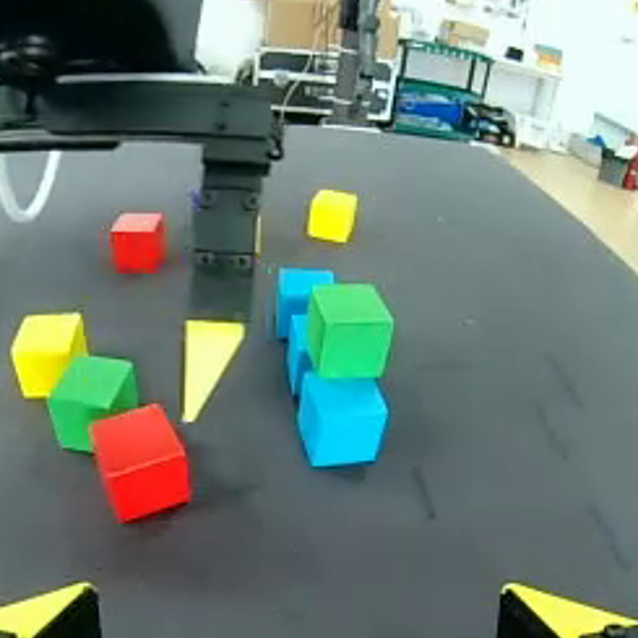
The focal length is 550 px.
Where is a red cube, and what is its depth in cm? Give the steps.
Pixel: (136, 443)
Endpoints: (126, 411), (157, 511)
Span in the image = √((157 - 126)² + (511 - 411)²) = 105 px
Actual span ≈ 4.0 cm
Depth = focal length × actual span / span in the image = 550 × 4.0 / 105 = 21.0 cm
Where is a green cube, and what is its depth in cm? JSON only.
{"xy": [350, 326], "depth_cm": 21.9}
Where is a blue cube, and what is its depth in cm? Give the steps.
Pixel: (339, 417)
Endpoints: (335, 464), (347, 382)
Span in the image = √((347 - 335)² + (464 - 382)²) = 83 px
Actual span ≈ 3.6 cm
Depth = focal length × actual span / span in the image = 550 × 3.6 / 83 = 23.9 cm
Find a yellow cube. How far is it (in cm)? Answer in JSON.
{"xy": [50, 339], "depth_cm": 23.7}
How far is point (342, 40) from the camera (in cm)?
220.4
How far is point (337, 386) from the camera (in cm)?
23.0
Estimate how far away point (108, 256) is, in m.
0.362
